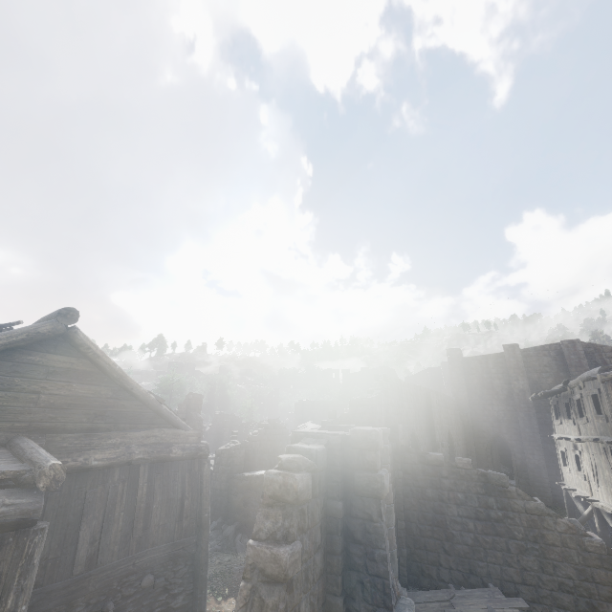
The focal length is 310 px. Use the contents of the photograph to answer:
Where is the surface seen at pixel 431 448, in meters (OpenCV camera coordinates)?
(8.48, 9.64, 20.64)

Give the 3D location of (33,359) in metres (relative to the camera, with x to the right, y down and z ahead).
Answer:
(-6.15, 1.20, 6.92)

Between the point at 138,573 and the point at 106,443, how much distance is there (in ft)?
10.8

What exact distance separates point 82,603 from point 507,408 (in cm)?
3105

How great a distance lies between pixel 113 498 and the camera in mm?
7531

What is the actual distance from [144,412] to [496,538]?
1444 cm

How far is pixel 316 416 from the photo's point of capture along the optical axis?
39.0m

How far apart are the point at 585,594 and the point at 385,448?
8930mm

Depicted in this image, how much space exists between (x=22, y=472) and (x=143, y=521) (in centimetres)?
416

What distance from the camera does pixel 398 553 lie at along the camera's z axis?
1322cm

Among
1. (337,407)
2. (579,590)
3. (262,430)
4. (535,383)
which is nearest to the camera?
(579,590)

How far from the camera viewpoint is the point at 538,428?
25484mm

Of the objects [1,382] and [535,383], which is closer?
[1,382]

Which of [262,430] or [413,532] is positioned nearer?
[413,532]

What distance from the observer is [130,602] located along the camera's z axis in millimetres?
7367

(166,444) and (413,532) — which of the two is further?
(413,532)

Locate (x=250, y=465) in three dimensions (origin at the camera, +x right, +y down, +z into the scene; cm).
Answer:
(-372, 1059, 2036)

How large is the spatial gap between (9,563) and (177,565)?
5098 millimetres

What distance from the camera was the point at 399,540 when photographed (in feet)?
44.3

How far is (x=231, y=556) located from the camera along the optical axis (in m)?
14.9

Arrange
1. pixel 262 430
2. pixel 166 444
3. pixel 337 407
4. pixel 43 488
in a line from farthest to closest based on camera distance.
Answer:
1. pixel 337 407
2. pixel 262 430
3. pixel 166 444
4. pixel 43 488

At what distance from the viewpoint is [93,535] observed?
7102mm

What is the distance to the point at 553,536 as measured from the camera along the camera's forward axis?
11867mm
